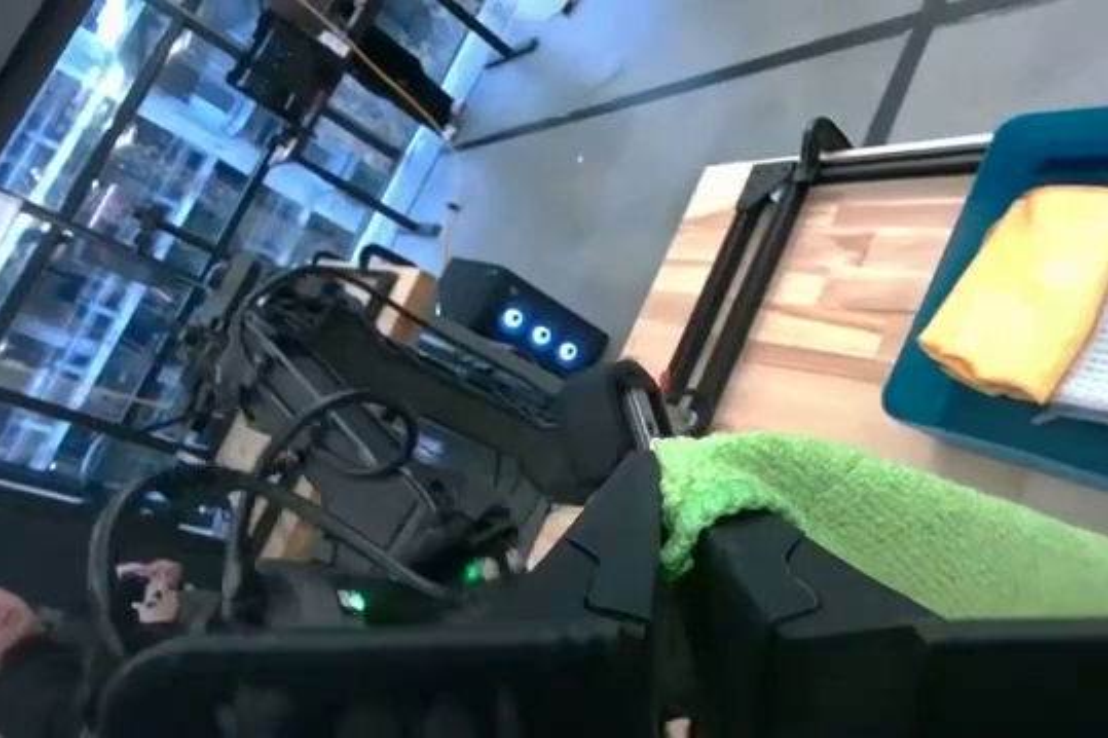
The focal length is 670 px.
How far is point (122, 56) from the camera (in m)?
3.615
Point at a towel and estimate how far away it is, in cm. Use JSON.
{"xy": [1012, 323], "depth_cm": 46.1}
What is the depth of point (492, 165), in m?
4.012
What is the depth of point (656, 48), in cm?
304.0
